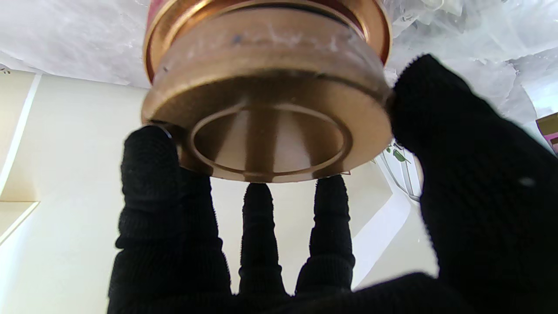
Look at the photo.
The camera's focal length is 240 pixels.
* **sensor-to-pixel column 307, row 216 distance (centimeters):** 39
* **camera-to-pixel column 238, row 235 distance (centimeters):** 34
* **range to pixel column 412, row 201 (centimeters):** 49
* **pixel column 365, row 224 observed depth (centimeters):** 41
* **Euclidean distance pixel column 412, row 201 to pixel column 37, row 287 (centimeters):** 60
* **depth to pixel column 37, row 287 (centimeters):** 25
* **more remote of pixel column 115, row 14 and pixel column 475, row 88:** pixel column 475, row 88
